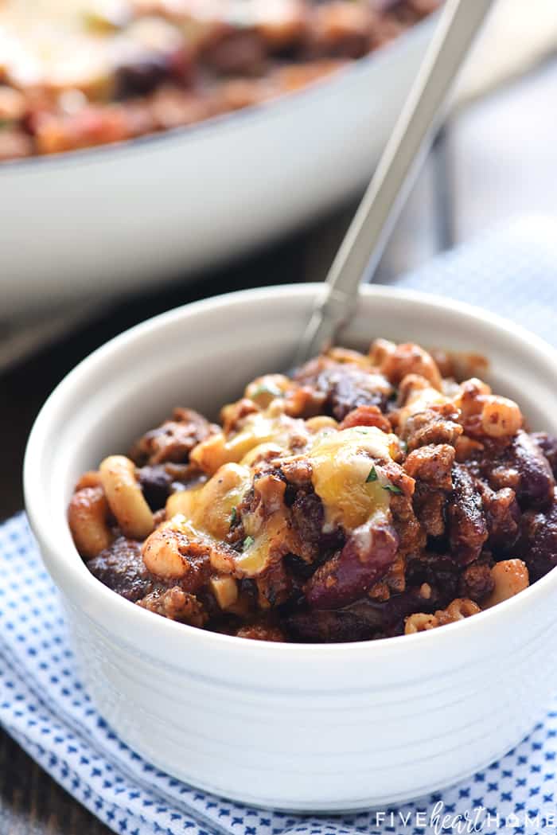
(1) The kidney bean at <466, 517> — how long is it? Reply in plain English.
Solution: My estimate is 0.017 meters.
(2) What's the depth of the kidney bean at <466, 517> in this frame? Reply in plain English.
Solution: Roughly 0.299 meters from the viewpoint.
